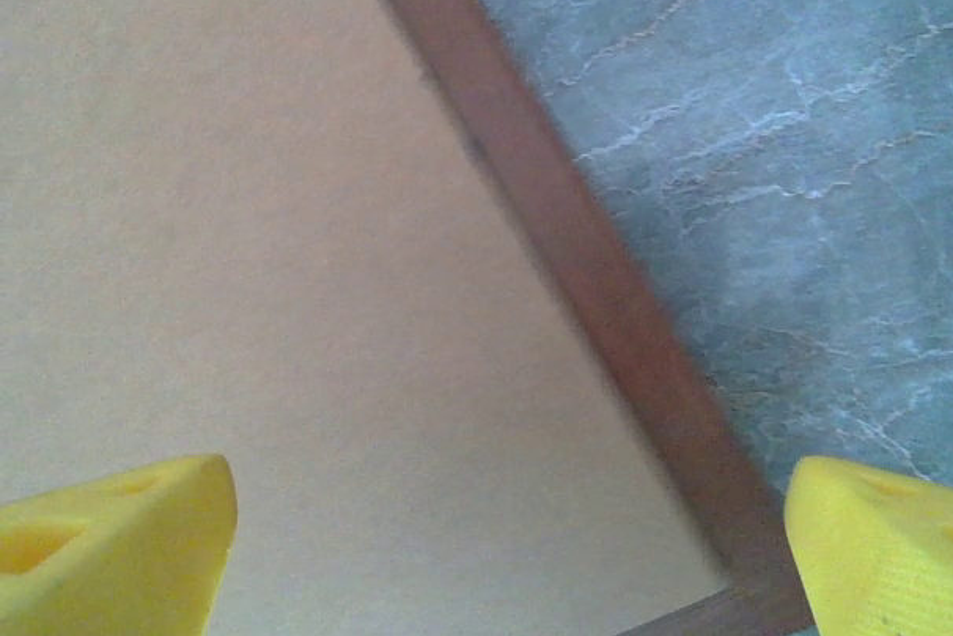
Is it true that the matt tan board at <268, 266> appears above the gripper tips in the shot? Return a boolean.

true

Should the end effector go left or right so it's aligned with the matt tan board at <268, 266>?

left

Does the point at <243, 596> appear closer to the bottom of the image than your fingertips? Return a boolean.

true

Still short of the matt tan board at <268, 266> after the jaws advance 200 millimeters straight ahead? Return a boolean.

false

